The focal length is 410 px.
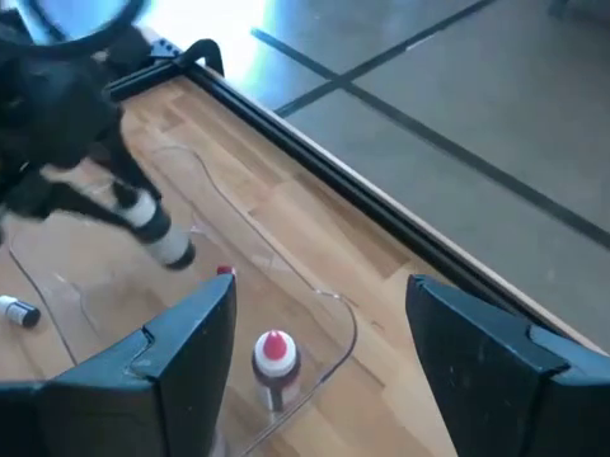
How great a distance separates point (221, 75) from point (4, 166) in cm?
43.2

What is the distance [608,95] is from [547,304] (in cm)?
145.3

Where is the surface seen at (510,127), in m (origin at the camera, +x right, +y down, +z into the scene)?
(0.993, -0.490, 2.026)

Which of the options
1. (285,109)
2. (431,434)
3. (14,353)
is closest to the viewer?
(431,434)

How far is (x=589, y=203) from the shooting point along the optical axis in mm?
1740

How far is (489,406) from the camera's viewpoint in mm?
74

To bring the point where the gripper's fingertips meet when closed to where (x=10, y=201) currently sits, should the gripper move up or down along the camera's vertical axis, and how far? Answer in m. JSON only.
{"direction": "up", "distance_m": 0.034}

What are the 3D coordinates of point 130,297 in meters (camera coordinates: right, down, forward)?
(-0.172, 0.068, 0.401)

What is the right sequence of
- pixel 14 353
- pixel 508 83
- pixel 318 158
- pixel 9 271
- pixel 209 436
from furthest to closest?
1. pixel 508 83
2. pixel 318 158
3. pixel 9 271
4. pixel 14 353
5. pixel 209 436

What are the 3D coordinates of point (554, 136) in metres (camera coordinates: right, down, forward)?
(1.191, -0.440, 1.998)

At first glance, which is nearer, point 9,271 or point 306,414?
point 306,414

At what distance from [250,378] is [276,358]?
112mm

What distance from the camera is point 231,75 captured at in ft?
7.31

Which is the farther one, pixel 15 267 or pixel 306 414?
pixel 15 267

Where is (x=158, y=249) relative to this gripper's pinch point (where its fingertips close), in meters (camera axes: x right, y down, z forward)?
(-0.130, -0.001, 0.234)

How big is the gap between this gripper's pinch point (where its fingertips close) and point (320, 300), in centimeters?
30.3

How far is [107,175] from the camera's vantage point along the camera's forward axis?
19.62 inches

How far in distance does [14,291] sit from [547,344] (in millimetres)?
469

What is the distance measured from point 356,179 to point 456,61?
88.05 inches

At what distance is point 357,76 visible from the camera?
2247 millimetres

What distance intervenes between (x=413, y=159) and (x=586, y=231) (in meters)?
0.73

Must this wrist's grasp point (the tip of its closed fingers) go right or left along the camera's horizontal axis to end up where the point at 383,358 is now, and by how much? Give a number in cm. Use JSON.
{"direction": "right", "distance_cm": 6.3}

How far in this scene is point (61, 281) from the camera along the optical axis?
0.41 metres

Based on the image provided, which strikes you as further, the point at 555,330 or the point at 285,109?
the point at 285,109

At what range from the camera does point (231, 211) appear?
0.47 metres

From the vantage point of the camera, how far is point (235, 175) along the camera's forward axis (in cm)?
50.6

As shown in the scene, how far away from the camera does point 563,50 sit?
8.151 feet
